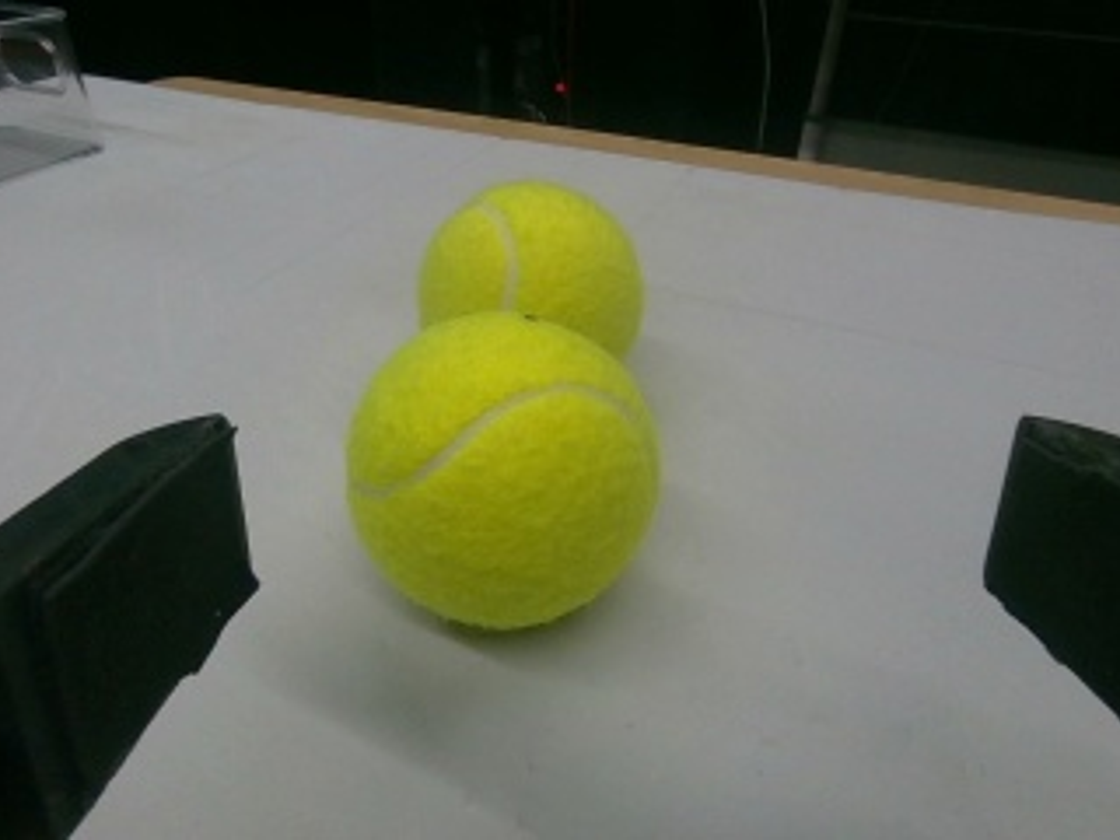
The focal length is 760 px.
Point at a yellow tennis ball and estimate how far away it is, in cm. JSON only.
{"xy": [505, 467], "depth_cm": 13.3}
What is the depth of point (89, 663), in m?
0.06
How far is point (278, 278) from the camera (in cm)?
30.9
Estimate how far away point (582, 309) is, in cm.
19.6
